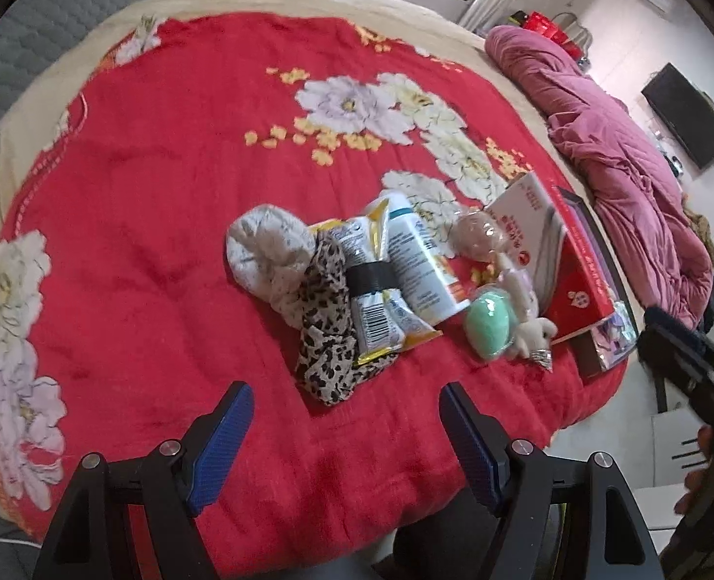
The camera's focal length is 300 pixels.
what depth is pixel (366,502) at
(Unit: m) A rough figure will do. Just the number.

0.15

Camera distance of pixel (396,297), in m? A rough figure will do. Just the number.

0.20

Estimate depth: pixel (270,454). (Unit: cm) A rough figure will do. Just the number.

15

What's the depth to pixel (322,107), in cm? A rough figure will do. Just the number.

33

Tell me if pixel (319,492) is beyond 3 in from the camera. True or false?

True.

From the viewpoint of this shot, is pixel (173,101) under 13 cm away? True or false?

False.

